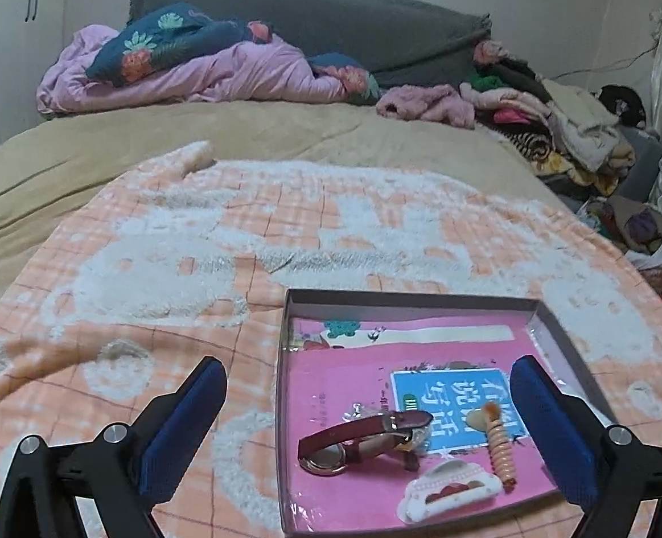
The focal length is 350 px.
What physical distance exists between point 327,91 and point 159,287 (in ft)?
3.902

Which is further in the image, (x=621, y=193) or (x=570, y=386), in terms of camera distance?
(x=621, y=193)

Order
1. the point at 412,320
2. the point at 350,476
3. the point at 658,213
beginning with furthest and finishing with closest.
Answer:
the point at 658,213 → the point at 412,320 → the point at 350,476

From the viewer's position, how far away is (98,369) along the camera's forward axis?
264 mm

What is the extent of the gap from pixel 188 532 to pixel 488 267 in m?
0.493

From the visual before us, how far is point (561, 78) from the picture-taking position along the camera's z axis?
1.678 meters

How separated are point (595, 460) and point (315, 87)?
1.439m

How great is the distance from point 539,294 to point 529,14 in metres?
2.149

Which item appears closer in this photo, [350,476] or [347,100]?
[350,476]

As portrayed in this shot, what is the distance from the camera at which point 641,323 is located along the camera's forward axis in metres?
0.397

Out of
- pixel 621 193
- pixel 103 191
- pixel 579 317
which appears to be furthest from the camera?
pixel 621 193

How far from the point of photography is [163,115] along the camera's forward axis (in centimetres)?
101.8

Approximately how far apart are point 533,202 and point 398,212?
377mm

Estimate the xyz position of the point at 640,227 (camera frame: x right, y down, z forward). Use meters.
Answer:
(1.339, -0.181, 1.077)

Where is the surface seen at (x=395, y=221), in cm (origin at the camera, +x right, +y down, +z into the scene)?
(10.5, -7.8, 56.3)

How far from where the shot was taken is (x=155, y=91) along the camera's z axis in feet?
3.632

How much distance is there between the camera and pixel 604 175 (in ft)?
4.396

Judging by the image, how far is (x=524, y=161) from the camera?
1.352 m

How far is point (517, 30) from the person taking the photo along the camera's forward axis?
1.572 meters

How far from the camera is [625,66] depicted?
1.265 m

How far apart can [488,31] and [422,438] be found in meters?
2.154

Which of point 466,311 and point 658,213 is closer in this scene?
point 466,311

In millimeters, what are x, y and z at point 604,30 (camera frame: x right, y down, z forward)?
(1815, -1653, 1406)
